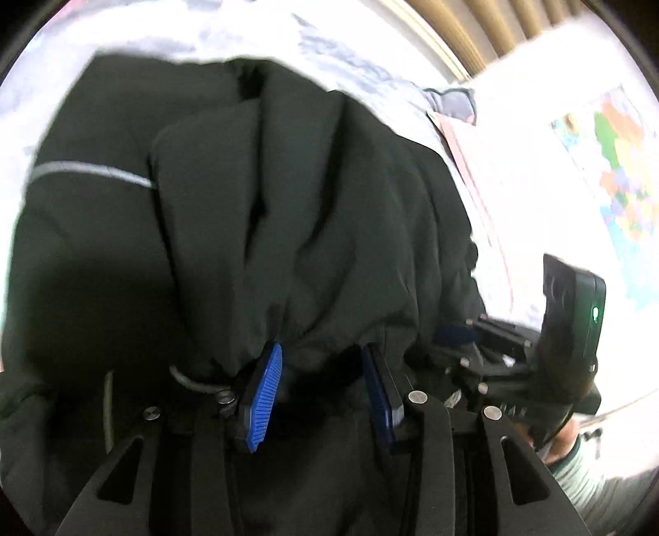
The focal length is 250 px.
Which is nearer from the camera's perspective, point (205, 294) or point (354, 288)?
point (205, 294)

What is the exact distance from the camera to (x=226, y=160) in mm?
100

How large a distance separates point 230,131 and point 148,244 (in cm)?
6.5

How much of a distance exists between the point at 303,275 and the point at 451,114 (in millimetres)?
1049

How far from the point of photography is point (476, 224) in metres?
0.593

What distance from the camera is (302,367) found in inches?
4.59

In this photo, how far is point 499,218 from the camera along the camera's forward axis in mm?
626

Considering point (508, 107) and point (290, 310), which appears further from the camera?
point (508, 107)

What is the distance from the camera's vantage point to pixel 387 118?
46.3 cm

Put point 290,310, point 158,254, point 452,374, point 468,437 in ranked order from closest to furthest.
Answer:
point 468,437
point 158,254
point 290,310
point 452,374

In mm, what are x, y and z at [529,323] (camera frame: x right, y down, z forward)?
(639, 130, 601)

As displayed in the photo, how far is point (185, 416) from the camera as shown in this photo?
6.6 centimetres

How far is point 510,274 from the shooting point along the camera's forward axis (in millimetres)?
591

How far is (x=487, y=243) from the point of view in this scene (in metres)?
0.612

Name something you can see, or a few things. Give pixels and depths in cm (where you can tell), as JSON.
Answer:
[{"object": "coloured wall map", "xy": [618, 165]}, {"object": "pale bedspread", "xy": [165, 46]}, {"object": "pink pillow", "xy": [468, 165], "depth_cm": 66.4}]

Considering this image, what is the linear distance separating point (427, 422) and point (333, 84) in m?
0.508

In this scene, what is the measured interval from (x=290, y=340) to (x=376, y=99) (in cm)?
61.6

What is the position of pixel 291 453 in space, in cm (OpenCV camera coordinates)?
(-1.6, 8.1, 10.1)
